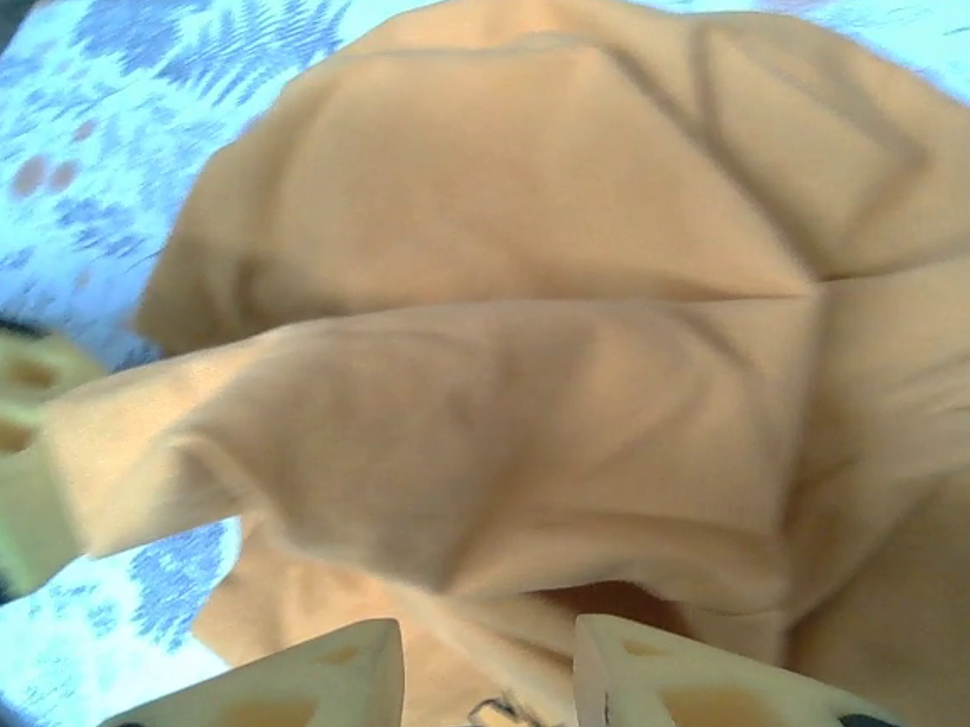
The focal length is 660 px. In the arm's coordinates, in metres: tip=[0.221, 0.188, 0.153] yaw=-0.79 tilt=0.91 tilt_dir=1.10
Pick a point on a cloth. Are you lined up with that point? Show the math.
Cloth: pixel (638, 338)
Going straight down, the gripper lands at: (650, 662)
Gap right in the image ≈ 0.022 m
Gap up in the image ≈ 0.060 m
Image right, in the arm's axes = (cos(yaw), sin(yaw)) = (cos(-0.79), sin(-0.79)) = (0.704, -0.710)
Image up, in the arm's axes = (-sin(yaw), cos(yaw)) = (0.710, 0.704)
Move = gap right × image right + gap up × image up = 0.022 × (0.704, -0.710) + 0.060 × (0.710, 0.704) = (0.058, 0.027) m
Target = tip + move = (0.221, 0.188) + (0.058, 0.027) = (0.279, 0.215) m
Distance to move = √(0.058² + 0.027²) = 0.064 m
Lined up (within 0.02 m)? 0.064 ≥ 0.02, so no
